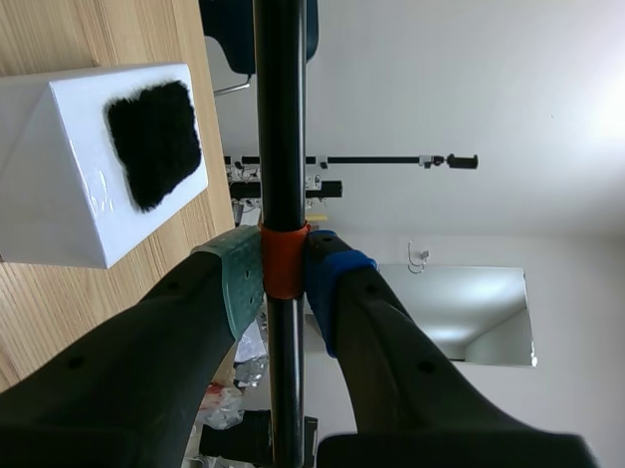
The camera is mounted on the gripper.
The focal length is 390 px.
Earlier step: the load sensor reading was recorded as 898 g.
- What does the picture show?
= A robot gripper's two dark fingers are at a long upright pole with a colored band, beside a wooden surface in a white-walled room.
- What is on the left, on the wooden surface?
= It is a white box-like block with a dark patch on one side.
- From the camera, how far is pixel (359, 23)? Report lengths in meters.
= 1.30
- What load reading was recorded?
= 898 g
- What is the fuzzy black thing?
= A patch of black fur
